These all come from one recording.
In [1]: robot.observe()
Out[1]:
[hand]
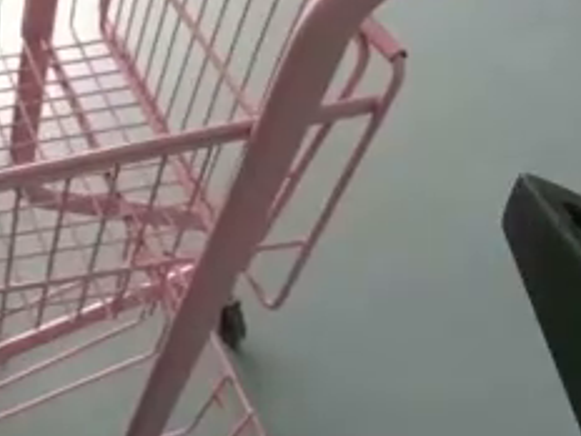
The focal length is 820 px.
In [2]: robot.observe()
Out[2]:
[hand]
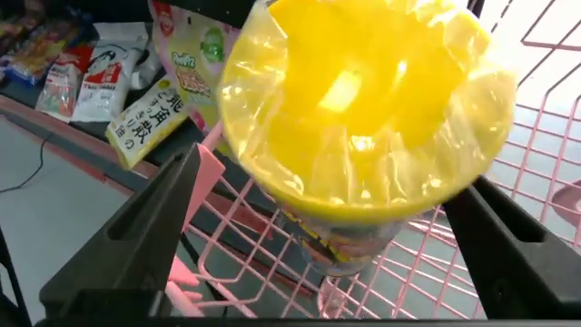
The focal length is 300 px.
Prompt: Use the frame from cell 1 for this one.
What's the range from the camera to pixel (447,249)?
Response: 4.7 feet

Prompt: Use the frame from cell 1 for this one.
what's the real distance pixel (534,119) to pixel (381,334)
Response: 2.1 feet

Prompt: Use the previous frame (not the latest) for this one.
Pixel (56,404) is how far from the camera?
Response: 3.7 feet

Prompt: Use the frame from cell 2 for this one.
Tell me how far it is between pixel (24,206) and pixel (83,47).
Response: 3.1 feet

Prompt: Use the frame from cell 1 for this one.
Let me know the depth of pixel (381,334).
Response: 4.3 feet

